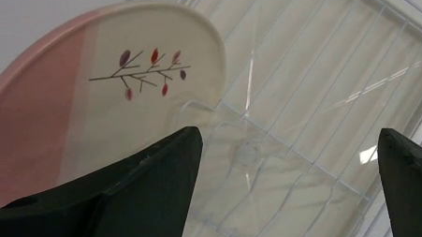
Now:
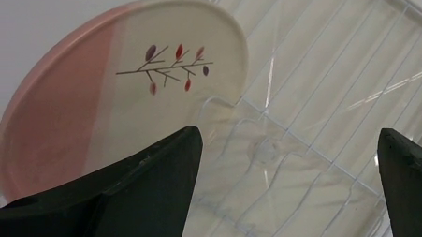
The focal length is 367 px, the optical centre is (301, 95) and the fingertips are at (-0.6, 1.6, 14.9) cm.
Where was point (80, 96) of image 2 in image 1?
[51, 103]
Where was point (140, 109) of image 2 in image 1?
[116, 115]
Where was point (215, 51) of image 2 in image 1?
[192, 55]
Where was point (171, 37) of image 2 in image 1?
[146, 42]
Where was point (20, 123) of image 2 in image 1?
out of view
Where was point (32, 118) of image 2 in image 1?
[0, 127]
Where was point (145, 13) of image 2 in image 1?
[118, 18]
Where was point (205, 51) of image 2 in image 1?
[181, 56]
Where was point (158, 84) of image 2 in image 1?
[134, 90]
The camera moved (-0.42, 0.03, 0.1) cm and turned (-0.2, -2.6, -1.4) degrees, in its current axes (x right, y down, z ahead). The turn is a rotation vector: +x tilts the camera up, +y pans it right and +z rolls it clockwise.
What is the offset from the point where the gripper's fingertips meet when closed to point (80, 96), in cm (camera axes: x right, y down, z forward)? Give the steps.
Match in image 1: (51, 103)
Lens distortion: small
Without the rotation = (51, 103) rotated by (0.2, 2.6, 1.4) degrees = (75, 96)
Parallax in x = 75 - 80 = -5 px, too small to triangulate
Depth ≈ 22.5 cm
Right of the camera ≈ -13.7 cm
Down from the camera ≈ 0.0 cm
Offset = (right, down, depth) - fingertips = (-13.7, 0.0, 22.5) - (-0.6, 1.6, 14.9) = (-13.1, -1.6, 7.6) cm
Between the fingers? no
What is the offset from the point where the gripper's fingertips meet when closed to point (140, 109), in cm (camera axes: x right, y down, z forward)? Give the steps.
Match in image 1: (116, 115)
Lens distortion: small
Without the rotation = (116, 115) rotated by (0.2, 2.6, 1.4) degrees = (136, 109)
Parallax in x = 136 - 140 = -4 px, too small to triangulate
Depth ≈ 27.6 cm
Right of the camera = (x - centre x) · depth / focal length = (140 - 301) · 27.6 / 367 = -12.1 cm
Down from the camera = (y - centre y) · depth / focal length = (109 - 95) · 27.6 / 367 = 1.1 cm
Offset = (right, down, depth) - fingertips = (-12.1, 1.1, 27.6) - (-0.6, 1.6, 14.9) = (-11.5, -0.5, 12.7) cm
Between the fingers? no
